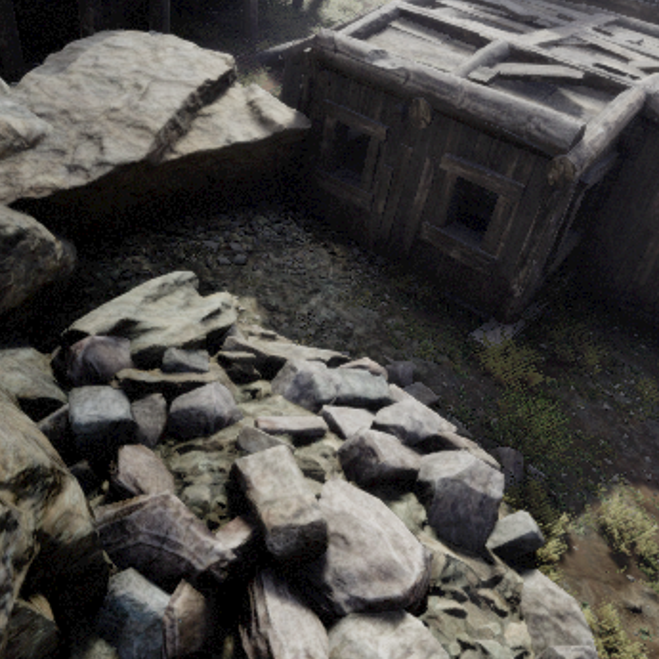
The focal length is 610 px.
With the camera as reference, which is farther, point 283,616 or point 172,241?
point 172,241

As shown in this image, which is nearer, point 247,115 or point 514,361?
point 514,361

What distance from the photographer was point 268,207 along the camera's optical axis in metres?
11.3

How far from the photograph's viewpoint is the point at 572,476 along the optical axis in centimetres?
772

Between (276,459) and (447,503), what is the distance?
1.75 m

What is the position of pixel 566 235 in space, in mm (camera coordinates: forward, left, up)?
(9521, -3619, 1407)

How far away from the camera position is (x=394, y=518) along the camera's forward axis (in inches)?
210

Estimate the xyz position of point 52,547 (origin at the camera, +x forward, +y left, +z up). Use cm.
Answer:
(382, 178, -140)

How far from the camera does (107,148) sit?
27.1ft

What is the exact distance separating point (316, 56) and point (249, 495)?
24.7 ft

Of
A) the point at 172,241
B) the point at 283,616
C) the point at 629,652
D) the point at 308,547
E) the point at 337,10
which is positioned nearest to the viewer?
the point at 283,616

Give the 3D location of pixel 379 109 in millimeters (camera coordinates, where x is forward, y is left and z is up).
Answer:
(9716, -763, 3383)

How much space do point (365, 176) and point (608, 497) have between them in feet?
20.0

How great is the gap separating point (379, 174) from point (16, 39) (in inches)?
332

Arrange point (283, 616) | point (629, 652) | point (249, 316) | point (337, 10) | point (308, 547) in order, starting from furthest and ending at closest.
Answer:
point (337, 10), point (249, 316), point (629, 652), point (308, 547), point (283, 616)

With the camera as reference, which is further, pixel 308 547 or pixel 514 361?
pixel 514 361

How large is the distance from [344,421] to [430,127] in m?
5.01

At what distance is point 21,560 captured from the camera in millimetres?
3357

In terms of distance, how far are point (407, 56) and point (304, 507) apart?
7974 mm

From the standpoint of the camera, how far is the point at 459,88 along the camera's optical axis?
8769 millimetres

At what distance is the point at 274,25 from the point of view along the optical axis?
19.2 m

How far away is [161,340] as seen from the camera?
6779 mm

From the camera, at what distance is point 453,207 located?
9690 mm
